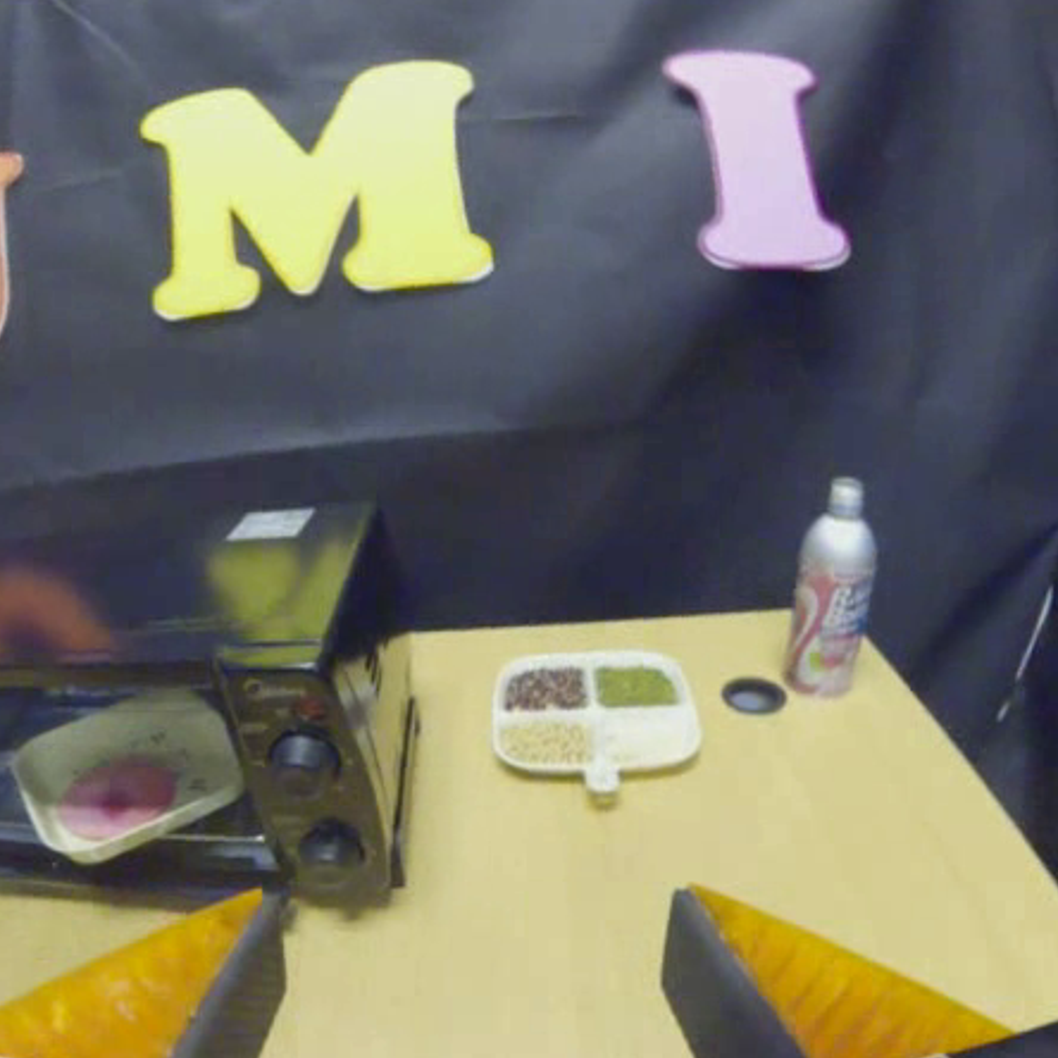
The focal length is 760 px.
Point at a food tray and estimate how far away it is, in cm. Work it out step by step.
Location: (584, 735)
Opposite edges: (492, 723), (699, 723)
Span in the image = 699 - 492 = 207 px
True span: about 16.3 cm
Distance = focal length * true span / span in the image = 760 * 16.3 / 207 = 59.8 cm
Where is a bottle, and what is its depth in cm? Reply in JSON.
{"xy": [839, 544], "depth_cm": 53.8}
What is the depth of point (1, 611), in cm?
42.9
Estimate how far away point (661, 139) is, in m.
0.582
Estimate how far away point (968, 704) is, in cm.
85.7
